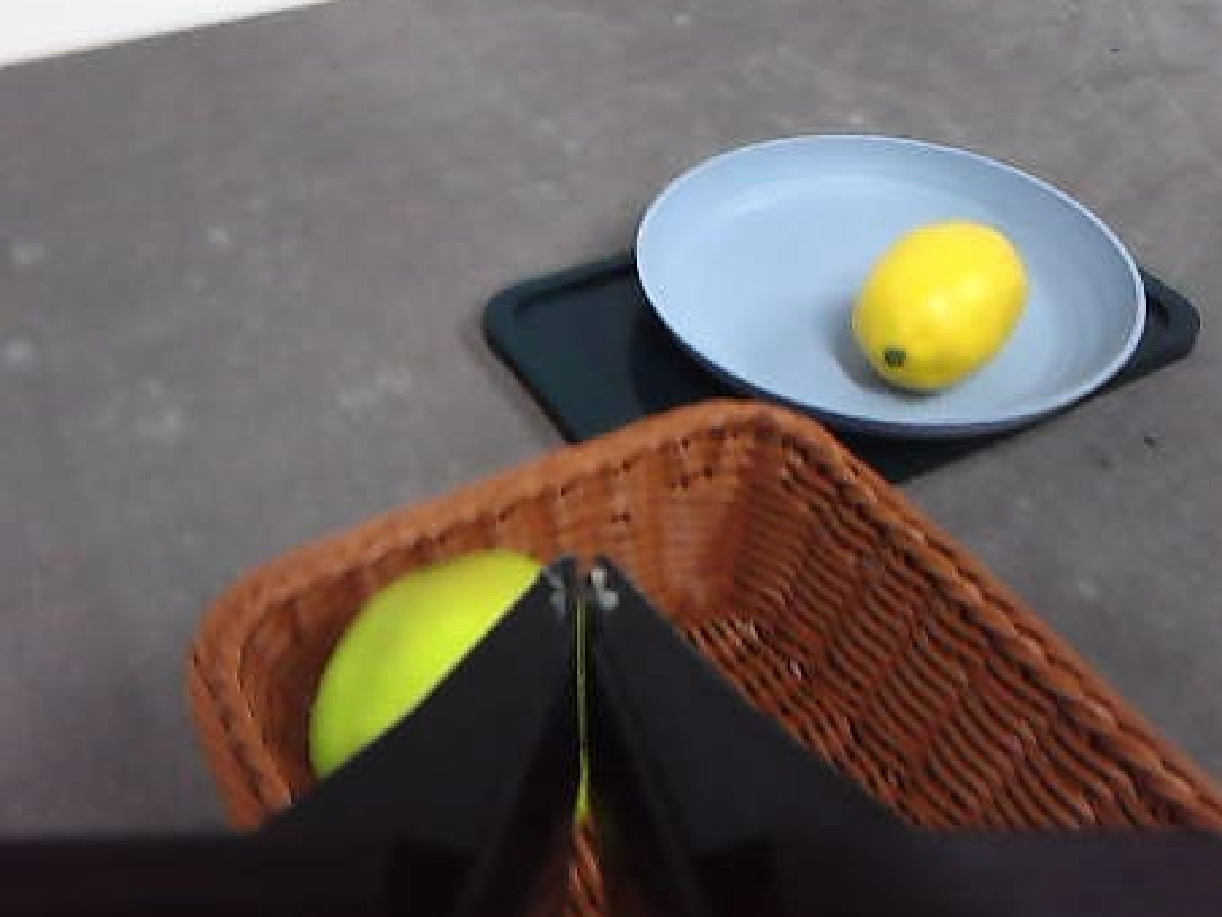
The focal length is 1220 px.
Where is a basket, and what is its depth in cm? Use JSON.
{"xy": [851, 618], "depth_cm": 35.5}
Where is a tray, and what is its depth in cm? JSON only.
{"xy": [575, 330], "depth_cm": 51.0}
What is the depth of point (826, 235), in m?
0.566
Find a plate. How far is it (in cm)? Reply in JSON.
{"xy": [756, 249], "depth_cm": 55.3}
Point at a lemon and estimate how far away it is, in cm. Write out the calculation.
Position in the image: (942, 298)
Edge pixels: (875, 367), (1005, 237)
Size in the image = √((1005 - 875)² + (367 - 237)²) = 184 px
Physical size ≈ 7.4 cm
Distance from the camera = focal length · physical size / size in the image = 1220 · 7.4 / 184 = 49.1 cm
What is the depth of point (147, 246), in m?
0.556
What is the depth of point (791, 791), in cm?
8.4
